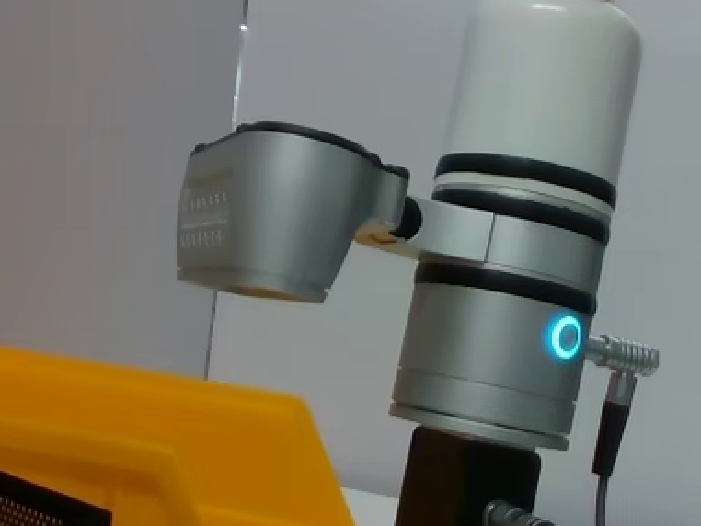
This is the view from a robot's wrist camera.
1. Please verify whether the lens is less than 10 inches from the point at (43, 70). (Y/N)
N
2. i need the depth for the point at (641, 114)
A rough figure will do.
around 32 inches
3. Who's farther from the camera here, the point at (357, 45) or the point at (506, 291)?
the point at (357, 45)
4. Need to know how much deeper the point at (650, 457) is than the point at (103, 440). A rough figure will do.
around 16 inches
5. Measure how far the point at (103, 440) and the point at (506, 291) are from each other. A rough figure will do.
around 7 inches
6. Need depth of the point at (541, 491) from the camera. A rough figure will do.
around 33 inches
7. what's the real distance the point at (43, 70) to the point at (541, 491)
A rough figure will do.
around 18 inches
